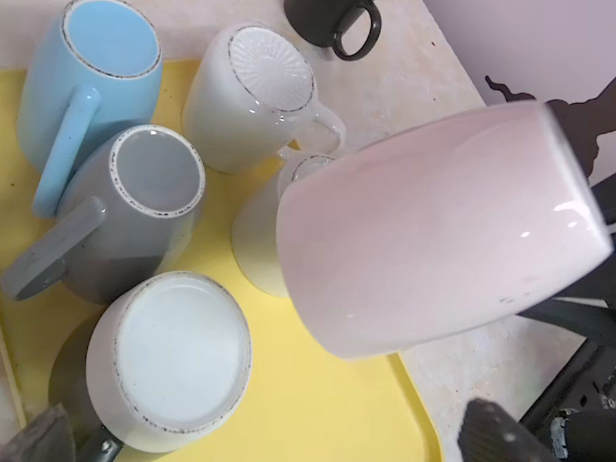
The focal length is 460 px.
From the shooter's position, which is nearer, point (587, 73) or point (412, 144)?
point (412, 144)

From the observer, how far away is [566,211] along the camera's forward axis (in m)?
0.148

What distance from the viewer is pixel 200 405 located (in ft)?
0.687

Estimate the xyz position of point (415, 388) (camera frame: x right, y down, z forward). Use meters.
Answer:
(0.086, 0.118, 0.405)

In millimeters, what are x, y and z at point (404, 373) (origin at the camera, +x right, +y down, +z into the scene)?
(78, 108, 408)

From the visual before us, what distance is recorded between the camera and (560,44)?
0.681 metres

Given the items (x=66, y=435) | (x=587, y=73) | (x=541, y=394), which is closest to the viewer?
(x=66, y=435)

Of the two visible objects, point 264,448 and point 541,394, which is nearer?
point 264,448

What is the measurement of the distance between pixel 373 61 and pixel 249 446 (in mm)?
442

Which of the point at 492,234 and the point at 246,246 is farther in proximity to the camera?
the point at 246,246

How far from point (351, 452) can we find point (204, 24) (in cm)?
37.7

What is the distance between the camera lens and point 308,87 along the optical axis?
0.346 metres

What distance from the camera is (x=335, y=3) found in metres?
0.475

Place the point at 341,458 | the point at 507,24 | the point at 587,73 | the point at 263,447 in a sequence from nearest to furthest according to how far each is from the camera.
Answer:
the point at 263,447
the point at 341,458
the point at 587,73
the point at 507,24

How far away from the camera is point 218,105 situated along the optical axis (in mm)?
318

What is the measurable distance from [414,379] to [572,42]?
1.738 ft

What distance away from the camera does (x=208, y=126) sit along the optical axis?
0.339 m

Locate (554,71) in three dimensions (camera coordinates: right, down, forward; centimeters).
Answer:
(36.3, -22.5, 69.6)

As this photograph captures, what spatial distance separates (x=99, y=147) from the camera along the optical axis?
240 millimetres

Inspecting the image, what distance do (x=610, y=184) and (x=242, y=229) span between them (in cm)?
23.0

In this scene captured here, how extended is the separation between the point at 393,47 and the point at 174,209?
485 mm

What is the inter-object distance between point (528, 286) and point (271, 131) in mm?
211

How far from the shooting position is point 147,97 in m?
0.260
